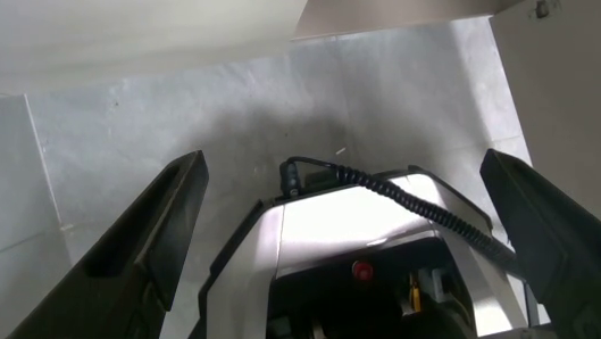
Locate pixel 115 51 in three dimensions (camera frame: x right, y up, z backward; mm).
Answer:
(-194, 124, -402)

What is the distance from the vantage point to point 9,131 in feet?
1.914

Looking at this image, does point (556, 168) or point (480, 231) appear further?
point (556, 168)

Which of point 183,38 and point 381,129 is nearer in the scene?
point 183,38

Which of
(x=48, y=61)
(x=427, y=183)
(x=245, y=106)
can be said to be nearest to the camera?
(x=48, y=61)

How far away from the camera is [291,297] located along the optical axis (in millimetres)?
514

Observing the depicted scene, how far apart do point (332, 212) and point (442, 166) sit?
15.30 inches

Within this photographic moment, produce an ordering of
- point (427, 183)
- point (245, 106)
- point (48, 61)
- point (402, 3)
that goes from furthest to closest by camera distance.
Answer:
point (245, 106)
point (402, 3)
point (427, 183)
point (48, 61)

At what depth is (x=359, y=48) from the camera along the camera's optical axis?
730 millimetres

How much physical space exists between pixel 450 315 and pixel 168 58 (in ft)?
1.538

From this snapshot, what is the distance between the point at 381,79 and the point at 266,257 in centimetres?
44.1

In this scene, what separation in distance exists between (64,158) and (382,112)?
597 millimetres

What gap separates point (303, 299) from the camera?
1.696 ft

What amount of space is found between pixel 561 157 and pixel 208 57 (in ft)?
1.935

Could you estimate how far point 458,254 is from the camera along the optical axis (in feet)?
1.760

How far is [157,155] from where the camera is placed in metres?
0.695

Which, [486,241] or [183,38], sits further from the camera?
[486,241]

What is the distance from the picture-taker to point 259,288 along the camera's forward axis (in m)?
0.496

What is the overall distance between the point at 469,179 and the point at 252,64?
1.690ft

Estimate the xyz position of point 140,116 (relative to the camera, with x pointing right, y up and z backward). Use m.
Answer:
(-0.287, 0.095, -0.684)

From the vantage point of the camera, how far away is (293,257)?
502 mm

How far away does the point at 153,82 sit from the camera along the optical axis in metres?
0.681

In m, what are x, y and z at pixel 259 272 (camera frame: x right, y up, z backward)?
(-0.054, -0.137, -0.495)
